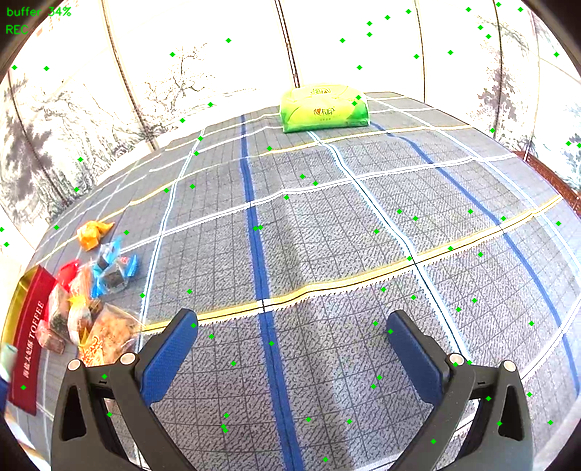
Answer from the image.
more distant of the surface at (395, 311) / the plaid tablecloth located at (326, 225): plaid tablecloth located at (326, 225)
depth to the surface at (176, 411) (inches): 3.7
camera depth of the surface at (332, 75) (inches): 20.7
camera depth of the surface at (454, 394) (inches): 1.7
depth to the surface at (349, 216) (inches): 6.9
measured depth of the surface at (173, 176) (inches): 12.1
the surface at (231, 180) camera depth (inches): 9.8
